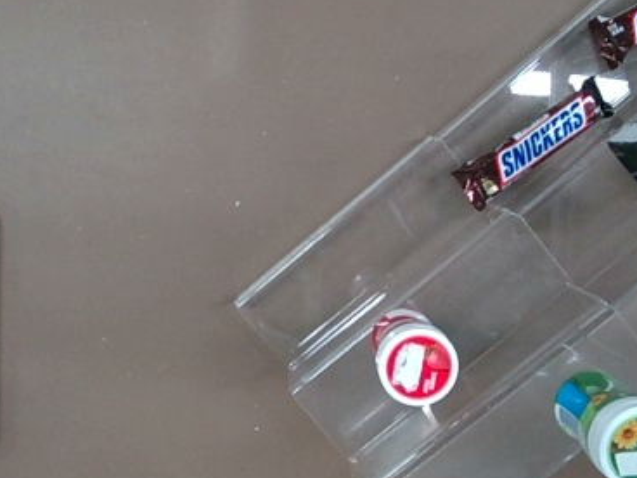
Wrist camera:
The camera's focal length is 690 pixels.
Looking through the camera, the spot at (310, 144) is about 60.1cm away.
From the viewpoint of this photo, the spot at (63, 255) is 61.3cm away.
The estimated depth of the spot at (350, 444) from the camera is 59.8cm.
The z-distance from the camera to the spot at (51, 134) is 60.4cm.
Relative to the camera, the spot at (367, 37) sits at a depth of 59.2cm.
